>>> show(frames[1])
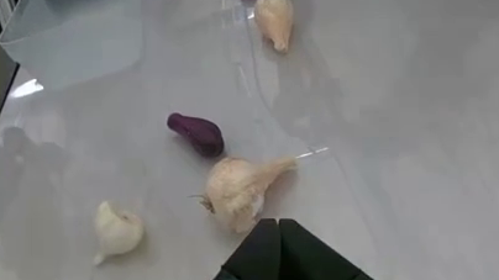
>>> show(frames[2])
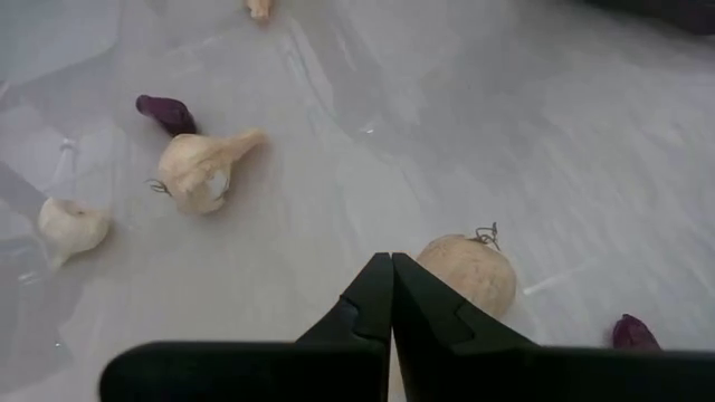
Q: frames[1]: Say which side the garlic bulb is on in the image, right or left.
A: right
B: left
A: B
